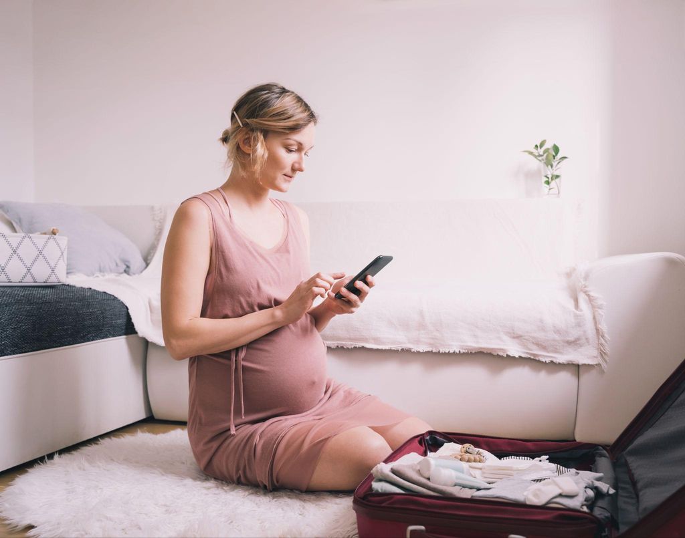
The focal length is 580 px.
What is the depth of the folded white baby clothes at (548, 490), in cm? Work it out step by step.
Endpoints: (524, 500), (578, 485)
Actual size ≈ 9.7 cm
Size in the image = √((578 - 524)² + (500 - 485)²) = 56 px
Depth = focal length × actual size / size in the image = 580 × 9.7 / 56 = 100.5 cm
